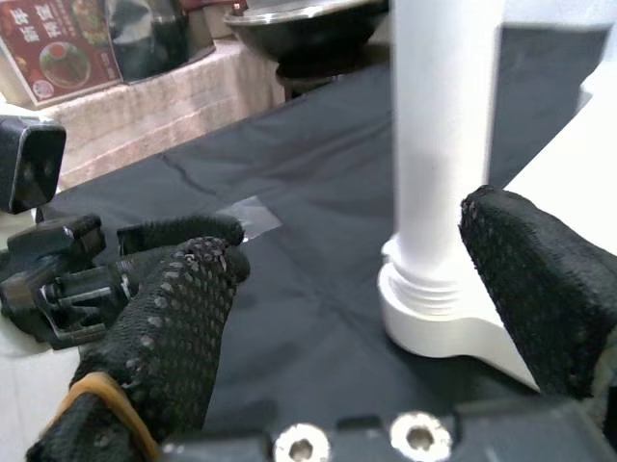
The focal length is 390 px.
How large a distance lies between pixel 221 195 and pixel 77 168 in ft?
1.60

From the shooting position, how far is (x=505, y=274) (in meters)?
0.08

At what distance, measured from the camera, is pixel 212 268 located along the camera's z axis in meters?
0.09

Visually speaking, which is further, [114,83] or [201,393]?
[114,83]

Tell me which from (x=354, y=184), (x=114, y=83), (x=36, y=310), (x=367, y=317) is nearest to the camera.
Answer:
(x=36, y=310)

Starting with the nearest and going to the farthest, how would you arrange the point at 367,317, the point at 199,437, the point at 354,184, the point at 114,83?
the point at 199,437 < the point at 367,317 < the point at 354,184 < the point at 114,83

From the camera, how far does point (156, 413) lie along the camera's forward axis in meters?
0.06

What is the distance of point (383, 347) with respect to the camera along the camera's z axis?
24.8cm

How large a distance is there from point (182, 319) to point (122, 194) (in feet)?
1.36

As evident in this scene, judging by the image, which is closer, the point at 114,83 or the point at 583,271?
the point at 583,271

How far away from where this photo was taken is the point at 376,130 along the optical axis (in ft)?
1.73

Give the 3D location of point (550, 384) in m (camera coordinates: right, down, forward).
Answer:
(0.042, 0.027, 0.068)

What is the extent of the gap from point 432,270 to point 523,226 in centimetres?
12.3

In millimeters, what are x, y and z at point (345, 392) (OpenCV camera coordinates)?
(21, 96, 227)

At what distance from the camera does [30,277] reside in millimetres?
149

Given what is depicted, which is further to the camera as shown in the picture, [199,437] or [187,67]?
[187,67]

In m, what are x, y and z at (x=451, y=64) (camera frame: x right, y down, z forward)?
(0.053, -0.061, 0.145)

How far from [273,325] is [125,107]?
2.262 ft

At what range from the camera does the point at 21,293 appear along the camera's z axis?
0.14 m

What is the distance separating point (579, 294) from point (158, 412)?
2.70 inches

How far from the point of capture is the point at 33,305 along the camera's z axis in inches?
5.64

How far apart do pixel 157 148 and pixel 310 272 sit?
0.68 meters

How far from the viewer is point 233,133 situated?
0.55m
